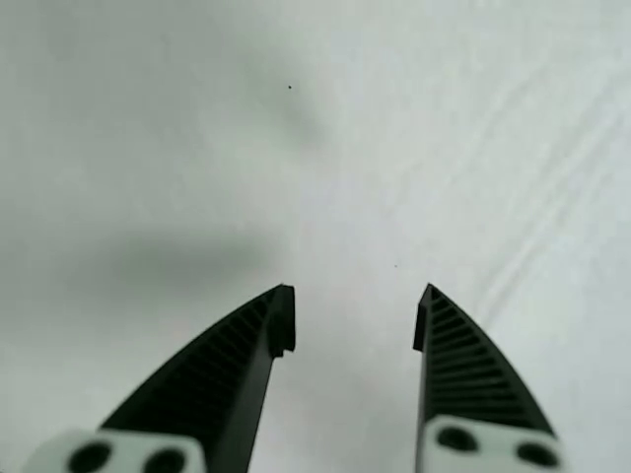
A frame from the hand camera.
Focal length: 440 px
Of the two, the spot at pixel (265, 311) and the spot at pixel (359, 200), the one nearest the camera is the spot at pixel (265, 311).
Between the spot at pixel (471, 15) and the spot at pixel (557, 388), the greater distance from the camera belongs to the spot at pixel (557, 388).
The spot at pixel (359, 200) lies at a distance from the spot at pixel (265, 311) of about 0.07 metres.
